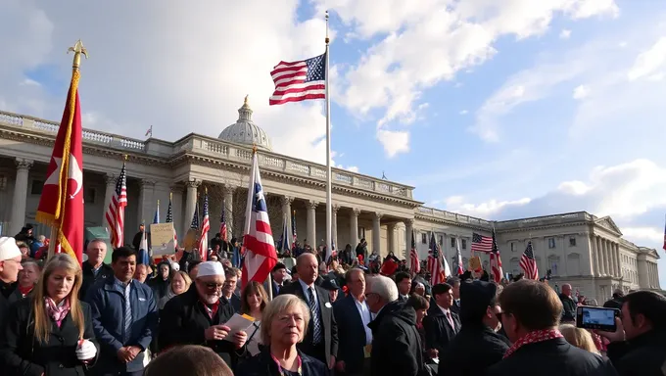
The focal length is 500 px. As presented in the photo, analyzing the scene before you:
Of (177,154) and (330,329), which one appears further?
(177,154)

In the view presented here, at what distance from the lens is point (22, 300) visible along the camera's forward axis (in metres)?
4.36

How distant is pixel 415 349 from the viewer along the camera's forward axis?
4.98m

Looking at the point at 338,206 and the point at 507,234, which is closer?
the point at 338,206

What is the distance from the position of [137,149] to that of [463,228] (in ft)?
154

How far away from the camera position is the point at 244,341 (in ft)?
15.3

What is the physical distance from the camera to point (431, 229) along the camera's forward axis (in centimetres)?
6269

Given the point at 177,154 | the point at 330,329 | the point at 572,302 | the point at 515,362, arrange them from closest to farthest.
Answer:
the point at 515,362 → the point at 330,329 → the point at 572,302 → the point at 177,154

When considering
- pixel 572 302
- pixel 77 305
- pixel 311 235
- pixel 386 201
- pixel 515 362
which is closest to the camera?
pixel 515 362

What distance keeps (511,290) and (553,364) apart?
0.52 meters

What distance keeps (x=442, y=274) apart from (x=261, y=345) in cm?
1790

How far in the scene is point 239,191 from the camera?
36.8 meters

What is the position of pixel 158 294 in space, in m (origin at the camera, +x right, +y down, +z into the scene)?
(-3.09, 1.88, 8.76)

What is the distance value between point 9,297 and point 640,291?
5.93m

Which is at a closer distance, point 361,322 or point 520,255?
point 361,322

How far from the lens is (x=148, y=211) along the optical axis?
114 ft

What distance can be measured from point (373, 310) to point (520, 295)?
2.64m

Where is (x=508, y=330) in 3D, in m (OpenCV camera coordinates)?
(1.13, 0.92, 3.19)

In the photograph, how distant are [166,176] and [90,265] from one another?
30.5m

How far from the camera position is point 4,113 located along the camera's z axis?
2989cm

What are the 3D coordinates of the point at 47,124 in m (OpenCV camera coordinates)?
(-18.24, -4.04, 31.67)

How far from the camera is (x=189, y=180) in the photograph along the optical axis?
113 feet

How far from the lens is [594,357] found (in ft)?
9.78
